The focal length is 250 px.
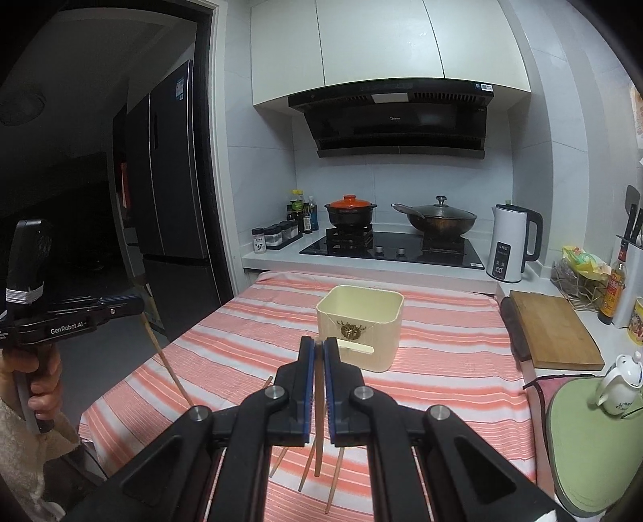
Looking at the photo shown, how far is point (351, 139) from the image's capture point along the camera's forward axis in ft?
3.65

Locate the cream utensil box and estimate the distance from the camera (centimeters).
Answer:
(359,325), 44.3 centimeters

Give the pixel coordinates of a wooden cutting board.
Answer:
(553, 329)

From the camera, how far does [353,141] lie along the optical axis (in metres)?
1.12

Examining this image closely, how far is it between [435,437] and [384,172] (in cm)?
135.9

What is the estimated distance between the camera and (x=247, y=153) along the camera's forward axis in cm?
100.7

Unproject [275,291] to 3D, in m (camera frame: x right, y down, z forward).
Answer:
(-0.145, 0.048, 0.848)

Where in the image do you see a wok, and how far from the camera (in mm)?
(440,219), 826 mm

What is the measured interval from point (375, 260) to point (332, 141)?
27.99 inches

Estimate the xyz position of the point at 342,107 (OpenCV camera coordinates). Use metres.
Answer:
(0.117, -0.803, 0.960)

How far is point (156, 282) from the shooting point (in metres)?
1.46

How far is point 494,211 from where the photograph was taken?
0.63m

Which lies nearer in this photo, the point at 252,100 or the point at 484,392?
the point at 484,392

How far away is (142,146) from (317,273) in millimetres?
1330

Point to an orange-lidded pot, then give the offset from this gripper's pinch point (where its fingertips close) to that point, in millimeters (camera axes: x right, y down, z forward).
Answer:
[351,212], offset (145, -319, 916)

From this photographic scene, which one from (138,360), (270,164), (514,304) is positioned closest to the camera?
(514,304)

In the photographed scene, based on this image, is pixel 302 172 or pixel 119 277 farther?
pixel 119 277

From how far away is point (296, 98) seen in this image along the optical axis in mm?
888

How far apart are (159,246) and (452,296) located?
1536 millimetres

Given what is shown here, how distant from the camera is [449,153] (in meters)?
1.02

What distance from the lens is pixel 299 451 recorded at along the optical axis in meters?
0.31

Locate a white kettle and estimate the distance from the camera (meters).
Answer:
(512, 243), 0.589 meters
